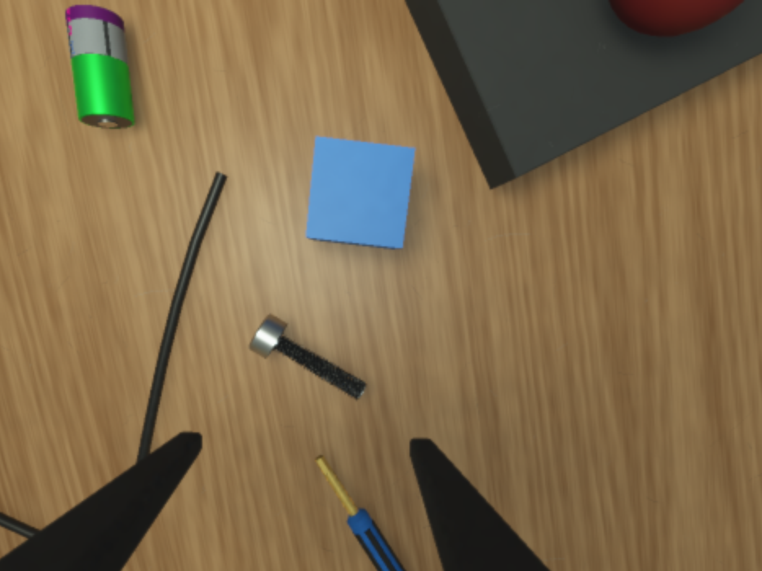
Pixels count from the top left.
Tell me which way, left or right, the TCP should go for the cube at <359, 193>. Right, no doubt.
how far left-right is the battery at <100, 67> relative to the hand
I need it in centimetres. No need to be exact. 11 centimetres left, more or less.
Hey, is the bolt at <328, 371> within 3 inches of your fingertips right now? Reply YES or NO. NO
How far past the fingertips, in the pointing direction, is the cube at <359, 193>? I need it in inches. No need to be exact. It's 3 inches.
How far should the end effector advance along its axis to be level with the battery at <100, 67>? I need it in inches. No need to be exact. 4 inches ahead.
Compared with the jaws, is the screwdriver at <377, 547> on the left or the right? Right, I think.
